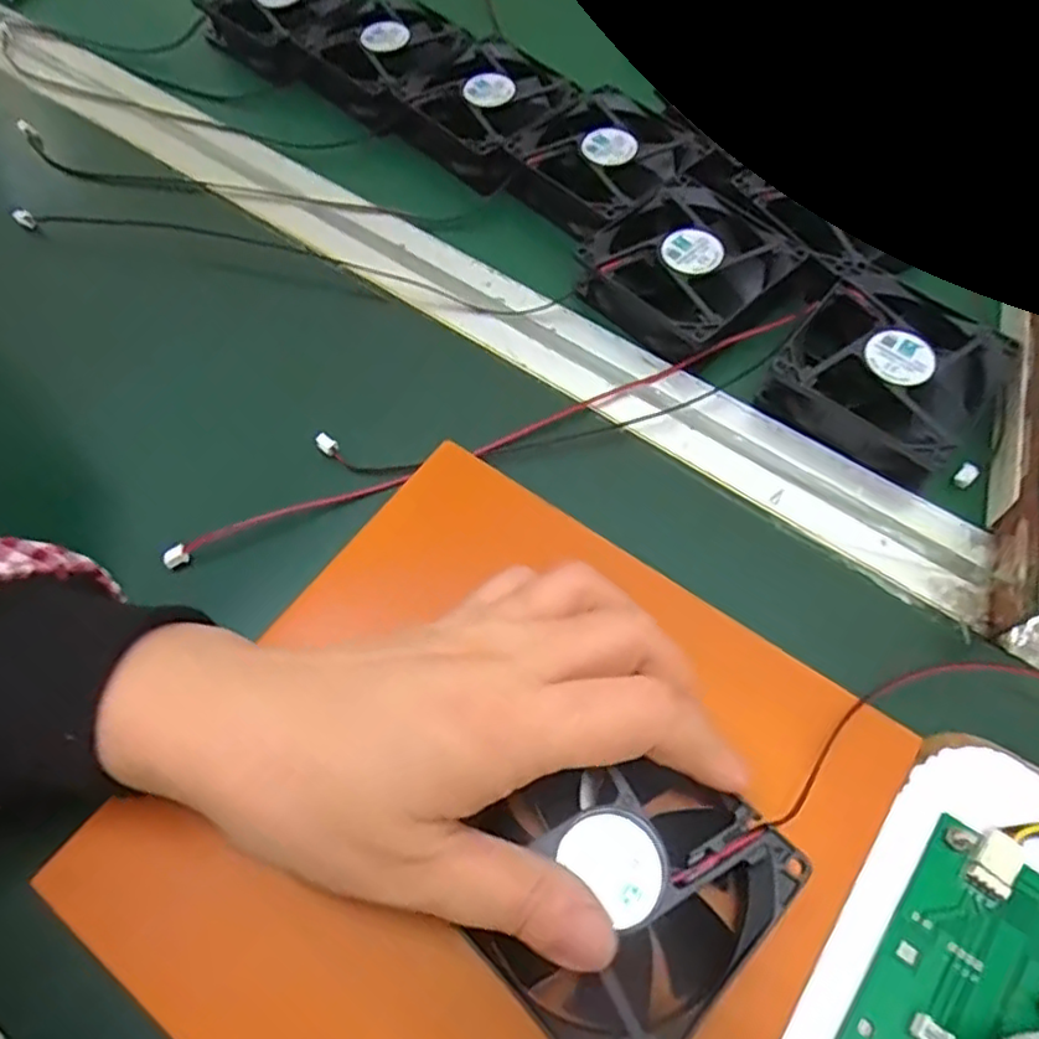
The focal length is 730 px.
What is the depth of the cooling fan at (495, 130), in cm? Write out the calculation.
Edge pixels: (522, 53), (441, 164)
True span ≈ 7.7 cm
Apparent span = √((522 − 441)² + (164 − 53)²) = 137 px
Distance from the camera = focal length × true span ÷ apparent span = 730 × 7.7 ÷ 137 = 41.0 cm
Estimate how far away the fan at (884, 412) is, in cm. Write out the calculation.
Edge pixels: (796, 327), (978, 424)
True span ≈ 9.0 cm
Apparent span = √((978 − 796)² + (424 − 327)²) = 206 px
Distance from the camera = focal length × true span ÷ apparent span = 730 × 9.0 ÷ 206 = 31.9 cm
